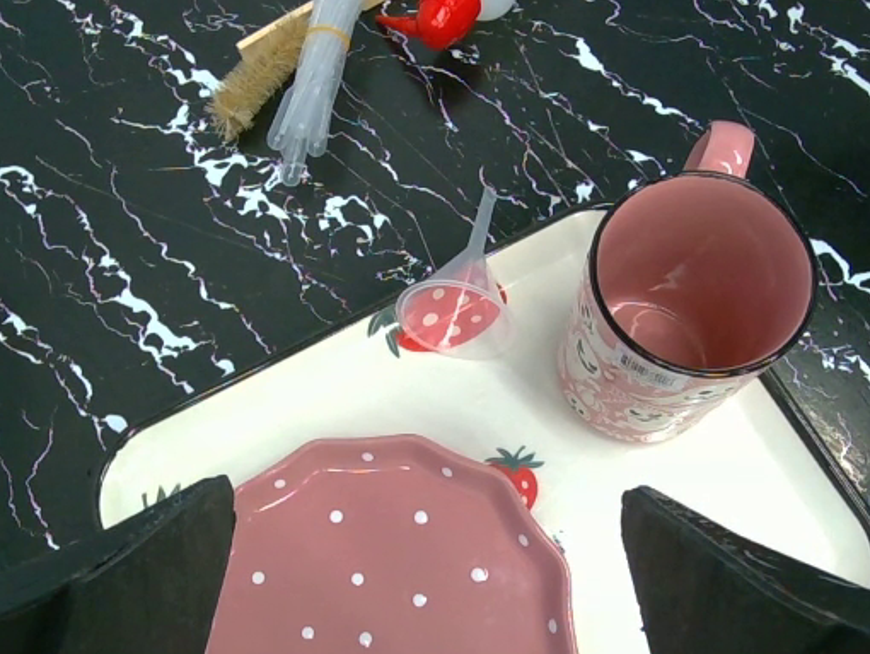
Query: If the image were cropped to keep only x >= width / 2, would the pink cup be cut out?
Result: No.
Query: After exchanging the two side halves of this picture, would the left half contain the part of the strawberry-print tray at pixel 741,467?
Result: Yes.
Query: Which side of the image has the strawberry-print tray at pixel 741,467 in it, left or right?
Result: Right.
